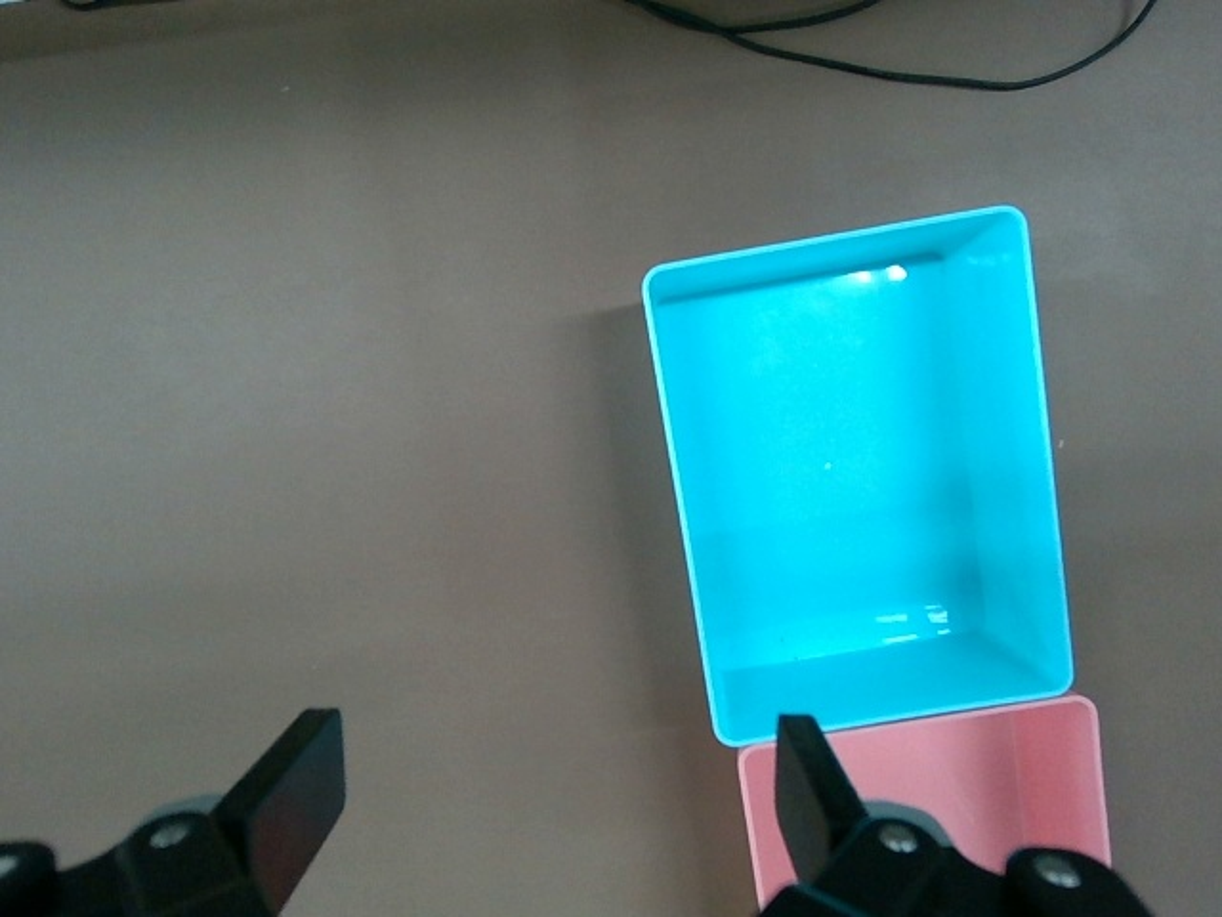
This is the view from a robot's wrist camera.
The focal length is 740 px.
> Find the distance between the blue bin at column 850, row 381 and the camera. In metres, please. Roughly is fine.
roughly 0.56 meters
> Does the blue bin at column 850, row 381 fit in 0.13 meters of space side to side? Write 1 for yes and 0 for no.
0
